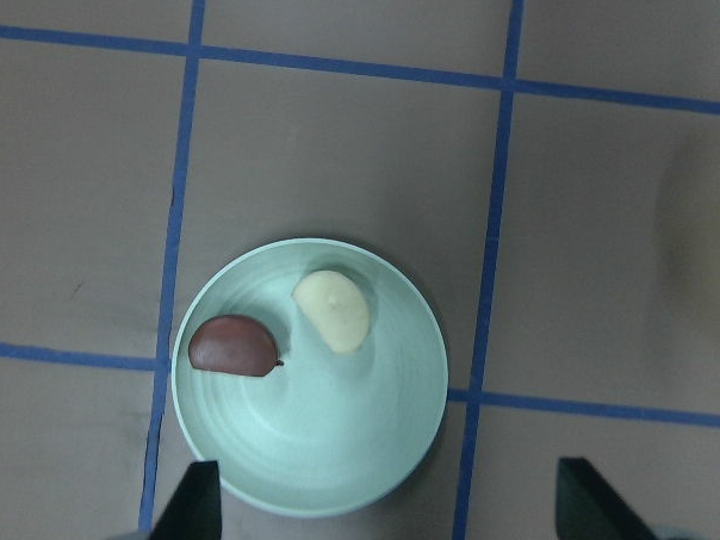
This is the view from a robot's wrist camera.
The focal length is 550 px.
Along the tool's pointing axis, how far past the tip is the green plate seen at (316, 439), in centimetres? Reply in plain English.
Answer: The fingertips would come level with the green plate seen at (316, 439) after a forward move of 25.6 cm.
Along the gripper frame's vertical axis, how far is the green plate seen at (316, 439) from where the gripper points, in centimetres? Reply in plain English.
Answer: The TCP, moving up or down in the gripper's own frame to center on the green plate seen at (316, 439), needs to go 9.7 cm down.
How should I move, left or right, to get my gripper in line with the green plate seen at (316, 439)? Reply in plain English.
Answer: To center on the green plate seen at (316, 439), the arm must translate left.
